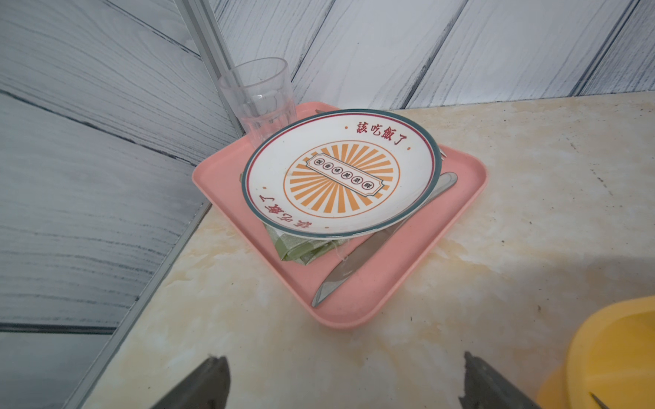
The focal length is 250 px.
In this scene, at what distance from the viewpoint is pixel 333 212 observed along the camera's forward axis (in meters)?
0.221

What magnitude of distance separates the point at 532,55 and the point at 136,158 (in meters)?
0.511

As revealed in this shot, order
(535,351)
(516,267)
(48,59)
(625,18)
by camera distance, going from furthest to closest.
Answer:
(625,18), (48,59), (516,267), (535,351)

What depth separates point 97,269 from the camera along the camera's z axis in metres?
0.252

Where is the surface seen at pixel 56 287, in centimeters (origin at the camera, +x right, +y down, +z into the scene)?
(-24.2, 7.0, 22.4)

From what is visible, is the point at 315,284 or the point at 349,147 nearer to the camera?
the point at 315,284

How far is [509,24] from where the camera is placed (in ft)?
1.050

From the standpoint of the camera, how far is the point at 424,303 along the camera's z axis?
177 millimetres

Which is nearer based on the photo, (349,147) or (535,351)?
(535,351)

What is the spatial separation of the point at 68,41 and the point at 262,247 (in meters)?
0.252

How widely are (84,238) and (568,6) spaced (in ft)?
1.908

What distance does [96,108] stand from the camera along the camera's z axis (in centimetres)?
26.1

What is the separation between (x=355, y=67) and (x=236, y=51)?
0.184m

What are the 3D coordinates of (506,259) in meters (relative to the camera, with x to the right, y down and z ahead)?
(0.140, 0.041, 0.190)

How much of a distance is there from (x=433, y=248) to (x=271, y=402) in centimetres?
15.9

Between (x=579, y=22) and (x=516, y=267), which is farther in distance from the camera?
(x=579, y=22)

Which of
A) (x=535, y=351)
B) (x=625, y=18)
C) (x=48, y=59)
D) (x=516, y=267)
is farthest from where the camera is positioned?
(x=625, y=18)

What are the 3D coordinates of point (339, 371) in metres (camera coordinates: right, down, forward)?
(0.008, 0.103, 0.158)

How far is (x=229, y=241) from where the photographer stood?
0.825ft

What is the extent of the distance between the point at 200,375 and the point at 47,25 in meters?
0.320

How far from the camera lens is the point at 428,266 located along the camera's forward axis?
0.643ft

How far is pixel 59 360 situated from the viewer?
221 millimetres

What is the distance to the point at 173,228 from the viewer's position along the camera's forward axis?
1.079 ft
